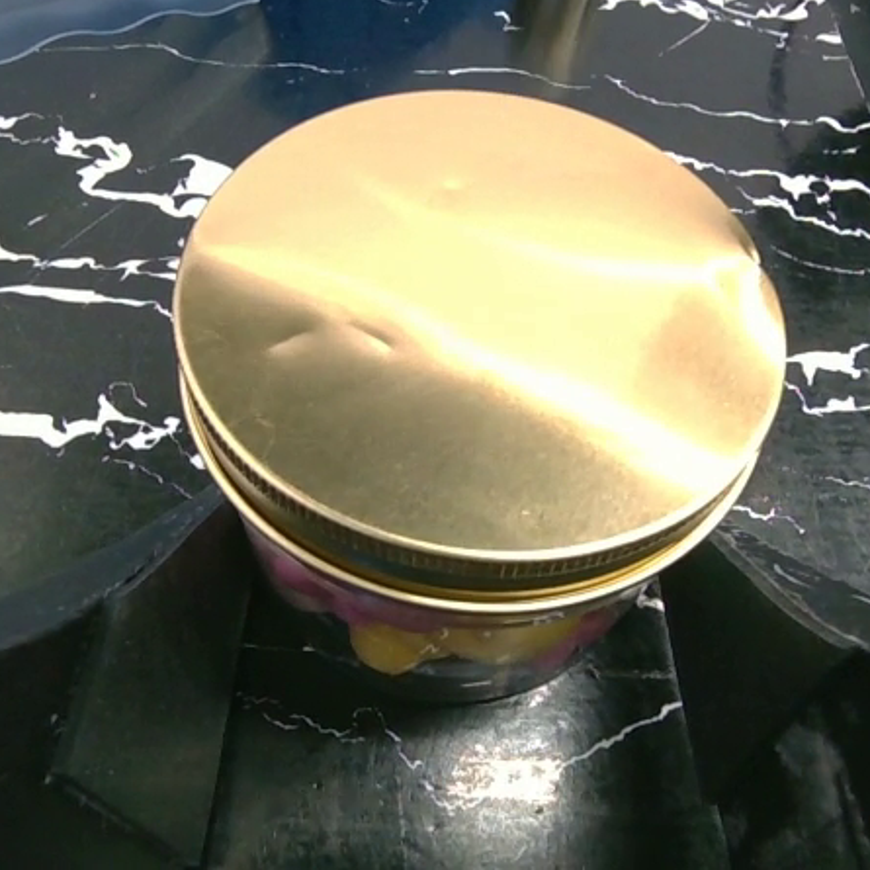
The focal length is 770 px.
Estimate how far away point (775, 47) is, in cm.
26.2
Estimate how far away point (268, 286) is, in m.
0.095
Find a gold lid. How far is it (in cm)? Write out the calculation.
Position in the image: (479, 333)
Edges: (176, 336), (783, 336)
Span in the image = 783 - 176 = 607 px
Physical span ~ 7.6 cm
Depth = focal length * physical span / span in the image = 770 * 7.6 / 607 = 9.6 cm
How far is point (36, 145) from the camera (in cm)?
20.2
